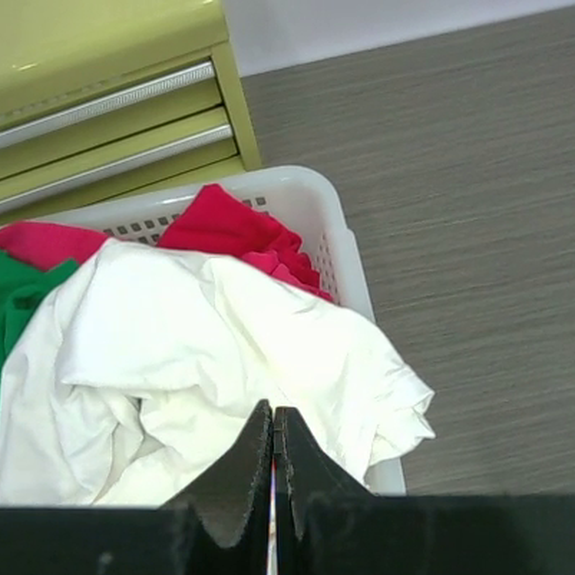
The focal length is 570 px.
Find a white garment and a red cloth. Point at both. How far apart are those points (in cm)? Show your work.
White garment: pixel (136, 373), depth: about 29.4 cm
Red cloth: pixel (45, 244), depth: about 38.6 cm
Difference across the image: about 12.2 cm
Depth difference = 38.6 - 29.4 = 9.2 cm
Straight-line distance = sqrt(difference across the image^2 + depth difference^2) = sqrt(12.2^2 + 9.2^2) = 15.3 cm
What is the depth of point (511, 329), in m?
0.441
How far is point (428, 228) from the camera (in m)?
0.480
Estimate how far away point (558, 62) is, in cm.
52.6
